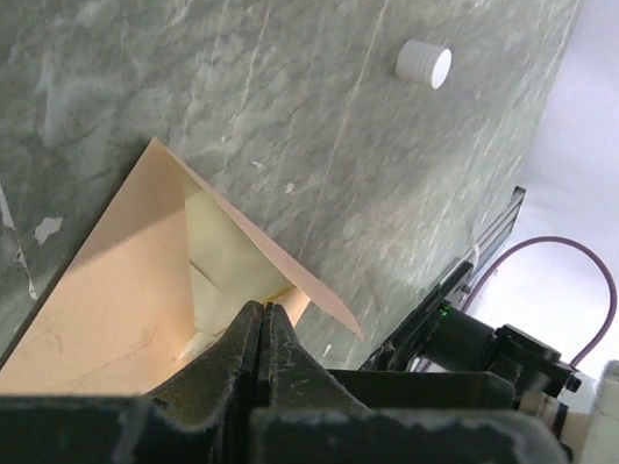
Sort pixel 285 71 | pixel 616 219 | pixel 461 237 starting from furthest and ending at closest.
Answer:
pixel 616 219, pixel 461 237, pixel 285 71

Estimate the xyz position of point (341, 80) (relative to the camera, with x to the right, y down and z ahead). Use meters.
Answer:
(0.014, -0.066, 0.224)

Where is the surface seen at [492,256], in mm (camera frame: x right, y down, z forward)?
(259, 35, 723)

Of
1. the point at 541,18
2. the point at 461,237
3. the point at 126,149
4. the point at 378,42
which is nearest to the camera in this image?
the point at 126,149

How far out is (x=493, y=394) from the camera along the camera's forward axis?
0.143 meters

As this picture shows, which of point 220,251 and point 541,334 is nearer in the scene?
point 220,251

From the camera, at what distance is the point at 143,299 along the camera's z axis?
0.174 metres

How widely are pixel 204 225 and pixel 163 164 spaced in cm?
3.5

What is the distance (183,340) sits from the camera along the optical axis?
20.4cm

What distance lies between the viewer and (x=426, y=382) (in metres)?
0.163

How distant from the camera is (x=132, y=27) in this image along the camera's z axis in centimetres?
13.1

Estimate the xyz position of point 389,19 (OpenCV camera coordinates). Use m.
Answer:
(0.036, -0.097, 0.235)

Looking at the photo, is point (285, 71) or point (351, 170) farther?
point (351, 170)

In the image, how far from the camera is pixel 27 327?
0.141 meters

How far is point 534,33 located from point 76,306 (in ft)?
1.422

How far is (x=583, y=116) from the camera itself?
63.7cm

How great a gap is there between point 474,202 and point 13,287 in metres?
0.458

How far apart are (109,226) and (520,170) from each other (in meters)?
0.600

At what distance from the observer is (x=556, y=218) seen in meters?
0.712

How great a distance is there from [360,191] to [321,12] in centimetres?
11.3

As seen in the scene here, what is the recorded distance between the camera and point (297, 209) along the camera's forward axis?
9.39 inches

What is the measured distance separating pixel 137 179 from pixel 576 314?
2.508 ft

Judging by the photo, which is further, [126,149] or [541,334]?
[541,334]
